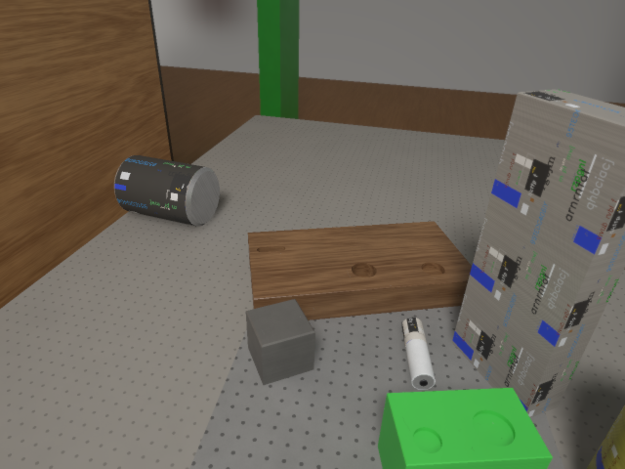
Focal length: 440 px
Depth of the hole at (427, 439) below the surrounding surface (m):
0.003
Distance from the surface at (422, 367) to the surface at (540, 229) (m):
0.137
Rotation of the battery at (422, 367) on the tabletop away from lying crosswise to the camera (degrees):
87
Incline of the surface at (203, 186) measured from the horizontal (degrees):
90
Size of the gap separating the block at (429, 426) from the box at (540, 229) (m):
0.032
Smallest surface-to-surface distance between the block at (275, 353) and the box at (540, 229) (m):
0.128
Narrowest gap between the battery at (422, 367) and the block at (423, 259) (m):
0.027
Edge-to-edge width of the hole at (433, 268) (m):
0.023
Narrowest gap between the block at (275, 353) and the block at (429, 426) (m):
0.079
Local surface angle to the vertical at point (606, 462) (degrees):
0
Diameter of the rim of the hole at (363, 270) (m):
0.025
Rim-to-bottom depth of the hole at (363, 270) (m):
0.016
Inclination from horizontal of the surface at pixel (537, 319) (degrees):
90
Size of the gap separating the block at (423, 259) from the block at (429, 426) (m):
0.132
